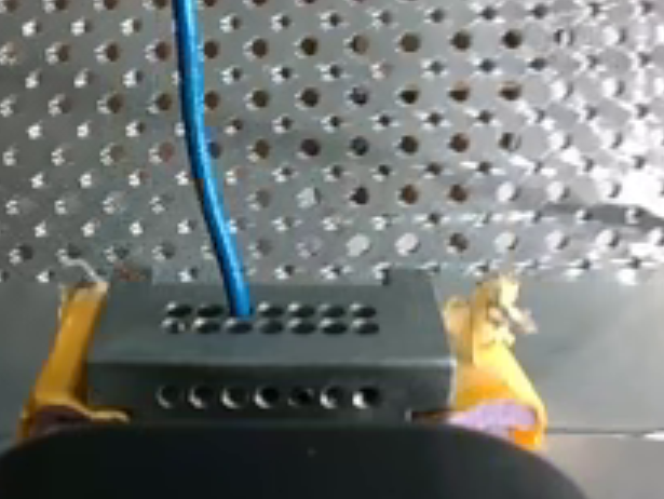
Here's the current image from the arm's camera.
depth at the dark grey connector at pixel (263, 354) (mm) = 110
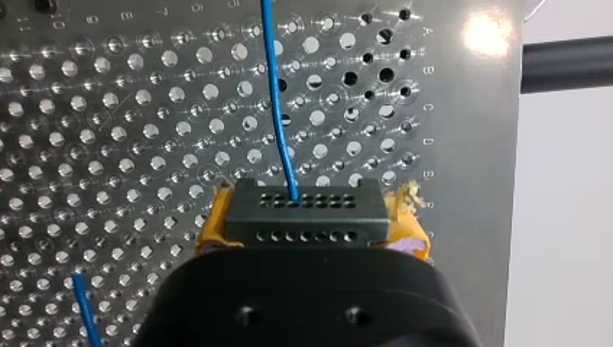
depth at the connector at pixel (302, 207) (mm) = 123
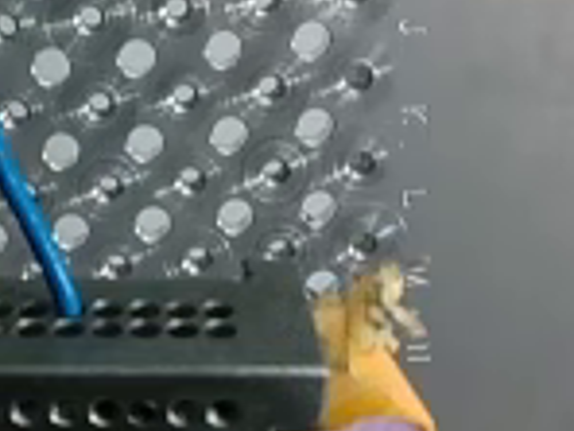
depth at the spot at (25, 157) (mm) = 272
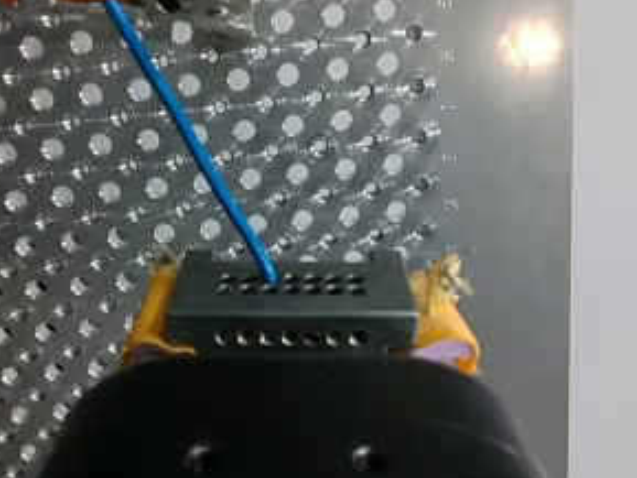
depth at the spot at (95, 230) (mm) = 282
